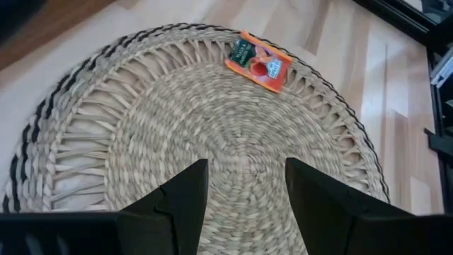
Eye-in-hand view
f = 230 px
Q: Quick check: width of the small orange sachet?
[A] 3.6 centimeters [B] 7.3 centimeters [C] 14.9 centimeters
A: B
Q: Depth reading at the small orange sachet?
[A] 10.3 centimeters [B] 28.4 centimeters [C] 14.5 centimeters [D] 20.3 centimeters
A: B
